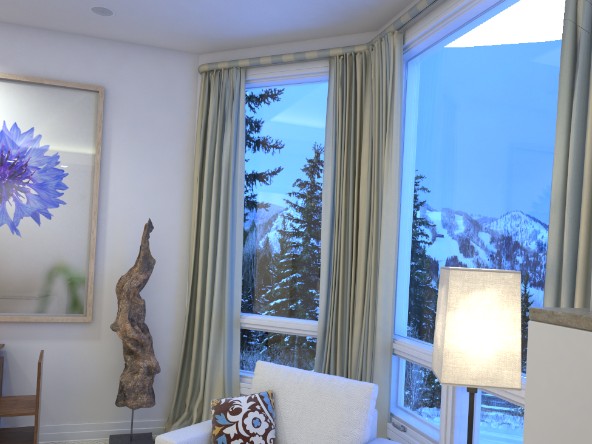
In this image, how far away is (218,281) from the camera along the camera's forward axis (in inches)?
131

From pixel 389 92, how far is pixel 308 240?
1.00 meters

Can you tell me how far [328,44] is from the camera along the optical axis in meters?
3.21

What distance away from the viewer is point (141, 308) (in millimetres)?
3219

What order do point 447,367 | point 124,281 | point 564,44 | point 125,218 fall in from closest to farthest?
point 447,367 < point 564,44 < point 124,281 < point 125,218

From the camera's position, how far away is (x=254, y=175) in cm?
345

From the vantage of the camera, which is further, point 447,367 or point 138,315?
point 138,315

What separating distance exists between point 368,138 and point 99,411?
7.66 ft

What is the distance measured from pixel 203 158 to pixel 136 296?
96 cm

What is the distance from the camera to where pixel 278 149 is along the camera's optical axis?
11.1ft

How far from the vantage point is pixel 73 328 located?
3.30 meters

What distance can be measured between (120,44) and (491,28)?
2.29 meters

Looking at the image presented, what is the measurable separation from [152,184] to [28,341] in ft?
3.97

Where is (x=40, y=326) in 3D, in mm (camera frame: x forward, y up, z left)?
(3240, -633, 1549)

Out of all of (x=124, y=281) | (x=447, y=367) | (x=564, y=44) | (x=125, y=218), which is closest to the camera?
(x=447, y=367)

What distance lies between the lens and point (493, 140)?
7.10ft

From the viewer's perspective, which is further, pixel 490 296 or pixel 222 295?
pixel 222 295

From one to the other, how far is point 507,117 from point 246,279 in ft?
6.27

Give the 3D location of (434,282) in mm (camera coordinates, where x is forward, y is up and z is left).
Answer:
(2483, -282, -643)

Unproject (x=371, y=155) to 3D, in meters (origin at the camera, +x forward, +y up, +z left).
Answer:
(2.93, 0.36, -0.41)

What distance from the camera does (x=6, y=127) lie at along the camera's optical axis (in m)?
3.23

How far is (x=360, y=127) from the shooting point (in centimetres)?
306
